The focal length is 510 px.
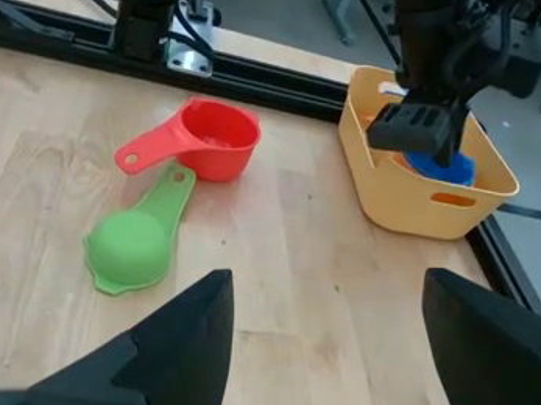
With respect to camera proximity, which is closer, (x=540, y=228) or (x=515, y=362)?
(x=515, y=362)

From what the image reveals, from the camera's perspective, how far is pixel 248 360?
0.34 m

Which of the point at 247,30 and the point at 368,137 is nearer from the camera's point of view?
the point at 368,137

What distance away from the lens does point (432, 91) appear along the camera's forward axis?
38.8 centimetres

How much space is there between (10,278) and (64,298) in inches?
1.48

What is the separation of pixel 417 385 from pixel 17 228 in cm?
31.0

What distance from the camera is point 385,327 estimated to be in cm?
39.8

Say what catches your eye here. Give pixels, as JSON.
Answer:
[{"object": "blue cup", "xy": [456, 167]}]

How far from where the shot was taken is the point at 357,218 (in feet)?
1.61

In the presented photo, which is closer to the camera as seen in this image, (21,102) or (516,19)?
(516,19)

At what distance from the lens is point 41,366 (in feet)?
0.96

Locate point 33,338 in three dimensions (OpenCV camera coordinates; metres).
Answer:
(-0.143, 0.082, 0.305)

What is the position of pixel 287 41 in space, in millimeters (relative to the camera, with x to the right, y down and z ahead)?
(100, -925, 2892)

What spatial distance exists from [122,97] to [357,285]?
0.988 ft

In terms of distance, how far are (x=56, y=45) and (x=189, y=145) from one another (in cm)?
21.4

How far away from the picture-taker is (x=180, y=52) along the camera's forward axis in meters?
0.57

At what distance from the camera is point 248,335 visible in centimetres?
35.4

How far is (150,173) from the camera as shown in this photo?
446 mm
